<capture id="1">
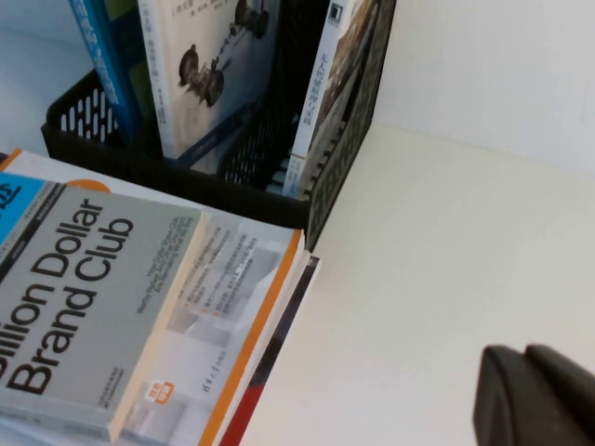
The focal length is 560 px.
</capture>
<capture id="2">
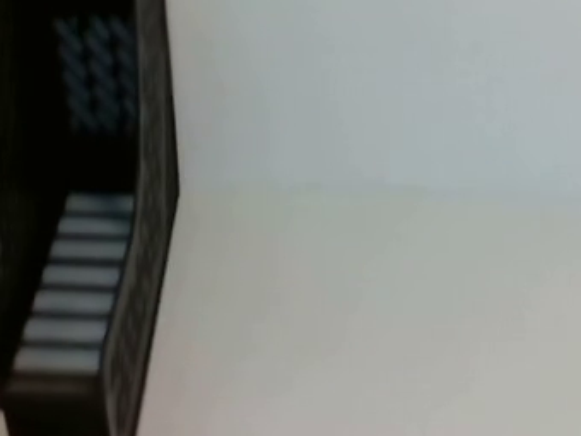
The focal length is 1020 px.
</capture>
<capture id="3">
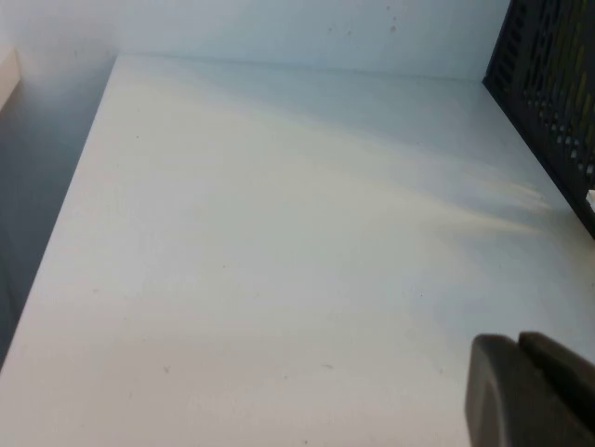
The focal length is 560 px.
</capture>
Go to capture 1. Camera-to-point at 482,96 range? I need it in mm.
610 millimetres
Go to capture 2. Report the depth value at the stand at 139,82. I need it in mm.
533 millimetres
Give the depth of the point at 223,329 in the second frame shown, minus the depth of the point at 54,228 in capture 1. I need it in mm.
189 millimetres
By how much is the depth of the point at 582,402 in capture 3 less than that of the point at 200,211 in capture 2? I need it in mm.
580 millimetres
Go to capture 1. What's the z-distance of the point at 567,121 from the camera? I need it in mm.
599 millimetres
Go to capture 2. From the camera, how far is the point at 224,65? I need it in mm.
630 millimetres
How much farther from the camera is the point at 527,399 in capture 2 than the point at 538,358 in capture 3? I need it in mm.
460 millimetres
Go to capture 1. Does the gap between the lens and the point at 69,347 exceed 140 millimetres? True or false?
True
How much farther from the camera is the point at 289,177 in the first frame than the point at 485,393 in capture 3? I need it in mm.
369 millimetres
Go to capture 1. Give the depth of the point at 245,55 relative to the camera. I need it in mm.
555 millimetres
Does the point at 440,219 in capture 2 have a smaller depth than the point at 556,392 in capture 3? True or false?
False
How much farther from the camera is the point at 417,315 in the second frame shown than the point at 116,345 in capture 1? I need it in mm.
261 millimetres
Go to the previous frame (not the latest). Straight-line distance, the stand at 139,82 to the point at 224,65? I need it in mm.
106 millimetres
